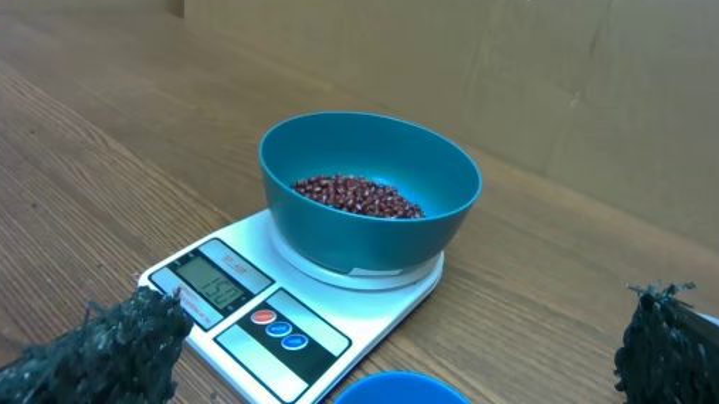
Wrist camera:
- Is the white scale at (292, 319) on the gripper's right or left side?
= left
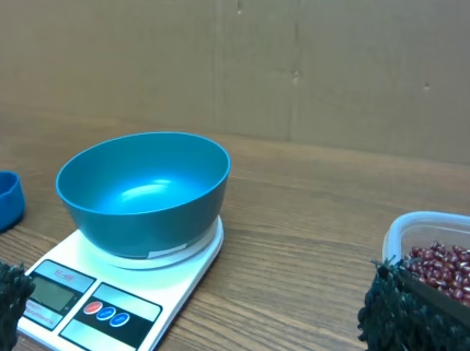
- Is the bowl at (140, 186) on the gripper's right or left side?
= left
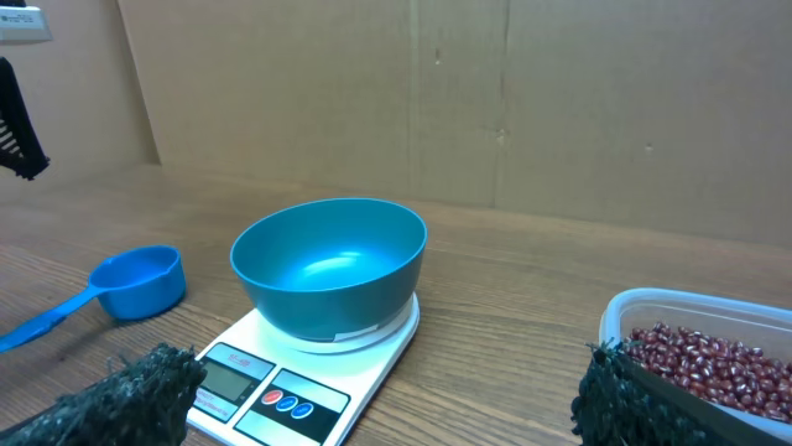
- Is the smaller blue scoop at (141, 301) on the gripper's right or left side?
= left
